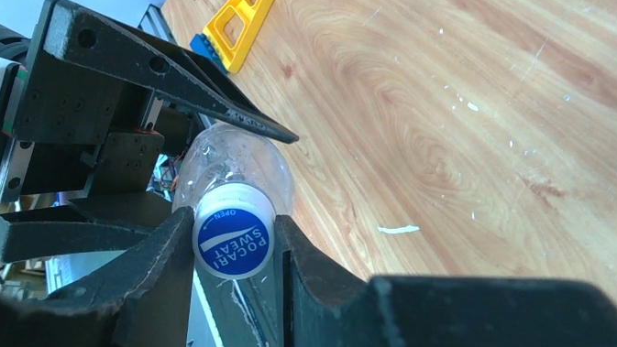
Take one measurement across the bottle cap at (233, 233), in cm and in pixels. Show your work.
Physical span ≈ 3.4 cm
Edge pixels: (232, 278), (235, 183)
Span in pixels = √((235 - 232)² + (278 - 183)²) = 95 px
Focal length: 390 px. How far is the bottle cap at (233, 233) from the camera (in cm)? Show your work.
Distance from the camera = focal length × physical span / span in pixels = 390 × 3.4 / 95 = 14.0 cm
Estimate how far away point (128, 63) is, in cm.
16.4
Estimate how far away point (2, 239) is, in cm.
16.6
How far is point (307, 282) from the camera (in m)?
0.078
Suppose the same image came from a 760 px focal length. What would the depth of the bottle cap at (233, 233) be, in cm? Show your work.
Distance from the camera = focal length × physical span / span in pixels = 760 × 3.4 / 95 = 27.2 cm
